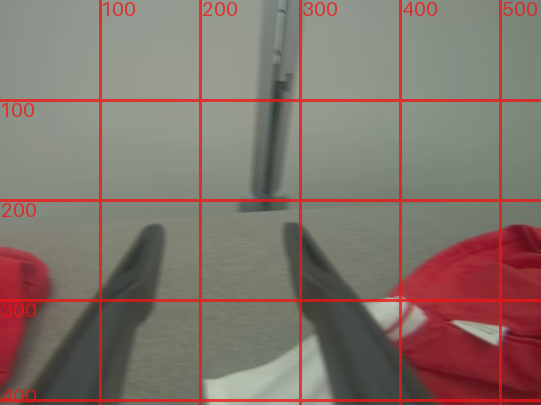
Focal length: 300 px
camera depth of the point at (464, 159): 78.1 centimeters
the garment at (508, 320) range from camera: 21.5 centimeters
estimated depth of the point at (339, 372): 6.5 centimeters
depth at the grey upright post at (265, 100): 60.5 centimeters
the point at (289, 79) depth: 60.0 centimeters
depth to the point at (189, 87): 55.4 centimeters
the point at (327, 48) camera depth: 58.3 centimeters
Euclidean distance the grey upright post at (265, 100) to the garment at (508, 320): 51.1 centimeters
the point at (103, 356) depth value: 5.6 centimeters
